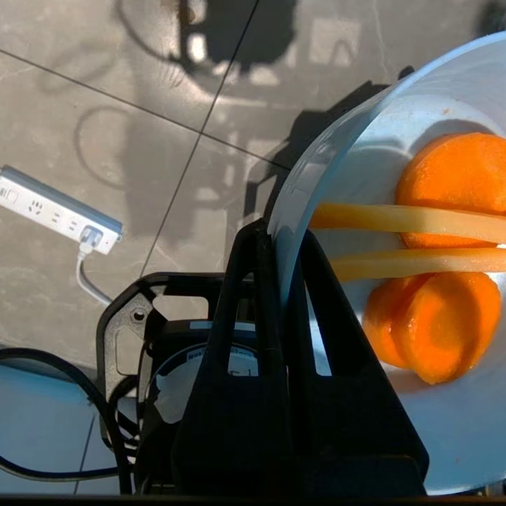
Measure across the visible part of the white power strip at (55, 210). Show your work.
Actual size ≈ 6.3 cm
Edge pixels: (47, 227), (64, 194)
Size in pixels = √((64 − 47)² + (227 − 194)²) = 37 px
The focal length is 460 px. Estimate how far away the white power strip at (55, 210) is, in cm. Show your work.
Distance from the camera = focal length × actual size / size in pixels = 460 × 6.3 / 37 = 78.3 cm
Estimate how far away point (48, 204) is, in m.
0.746
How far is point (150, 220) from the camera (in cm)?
79.5
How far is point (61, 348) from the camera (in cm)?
98.9
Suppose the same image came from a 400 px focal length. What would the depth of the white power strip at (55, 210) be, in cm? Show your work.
Distance from the camera = focal length × actual size / size in pixels = 400 × 6.3 / 37 = 68.1 cm
